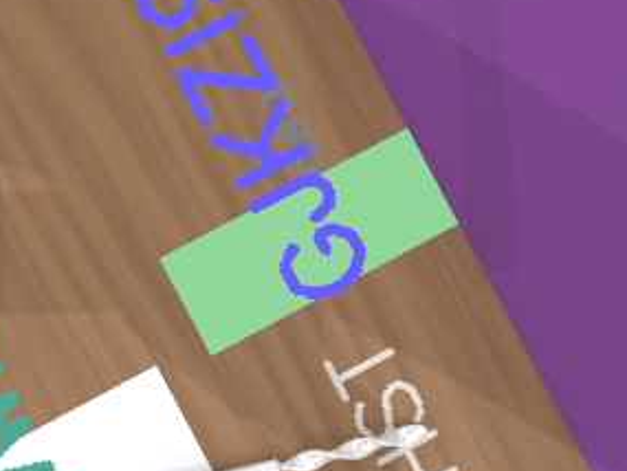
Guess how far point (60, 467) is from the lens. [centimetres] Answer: 21.6 cm
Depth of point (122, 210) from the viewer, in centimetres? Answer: 22.1 cm
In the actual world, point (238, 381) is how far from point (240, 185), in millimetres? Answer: 43 mm
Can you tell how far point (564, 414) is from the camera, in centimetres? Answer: 22.7 cm
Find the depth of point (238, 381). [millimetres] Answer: 220 mm
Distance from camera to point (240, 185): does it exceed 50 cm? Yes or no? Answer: No
